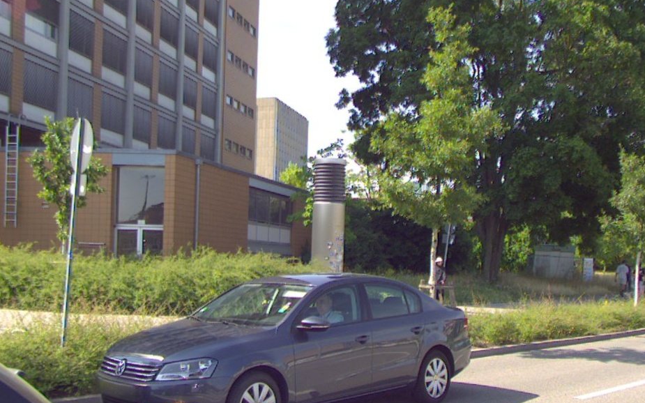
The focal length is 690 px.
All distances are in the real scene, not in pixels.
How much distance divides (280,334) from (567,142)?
25373 mm

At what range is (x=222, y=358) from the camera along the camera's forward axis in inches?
227

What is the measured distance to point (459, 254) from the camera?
45426mm

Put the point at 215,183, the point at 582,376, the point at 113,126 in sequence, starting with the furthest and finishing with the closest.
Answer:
1. the point at 113,126
2. the point at 215,183
3. the point at 582,376

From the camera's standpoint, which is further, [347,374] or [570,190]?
[570,190]

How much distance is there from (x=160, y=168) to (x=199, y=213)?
7.19 feet

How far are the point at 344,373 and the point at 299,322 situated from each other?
721mm

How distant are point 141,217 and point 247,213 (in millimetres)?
4928

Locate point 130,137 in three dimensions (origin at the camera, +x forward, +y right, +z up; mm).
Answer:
(43557, -12157, 3909)

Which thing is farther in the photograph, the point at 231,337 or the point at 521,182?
the point at 521,182

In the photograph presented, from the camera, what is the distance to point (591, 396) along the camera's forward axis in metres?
8.51

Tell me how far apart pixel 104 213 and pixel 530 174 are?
57.7ft

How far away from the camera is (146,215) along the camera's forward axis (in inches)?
1096

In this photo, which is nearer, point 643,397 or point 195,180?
point 643,397

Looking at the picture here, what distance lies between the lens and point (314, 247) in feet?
66.2

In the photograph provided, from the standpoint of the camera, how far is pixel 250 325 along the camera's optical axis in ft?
21.1

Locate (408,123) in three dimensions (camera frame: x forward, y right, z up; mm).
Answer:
(13377, 1592, 1376)

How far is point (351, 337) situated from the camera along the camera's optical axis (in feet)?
22.3

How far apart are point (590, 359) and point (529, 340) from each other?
6.99 feet

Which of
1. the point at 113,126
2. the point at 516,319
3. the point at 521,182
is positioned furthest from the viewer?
the point at 113,126

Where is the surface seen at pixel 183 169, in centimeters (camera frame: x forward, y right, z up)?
(2523, -512, 112)

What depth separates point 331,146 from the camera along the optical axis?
24.7 m

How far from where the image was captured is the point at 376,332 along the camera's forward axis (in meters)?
7.11
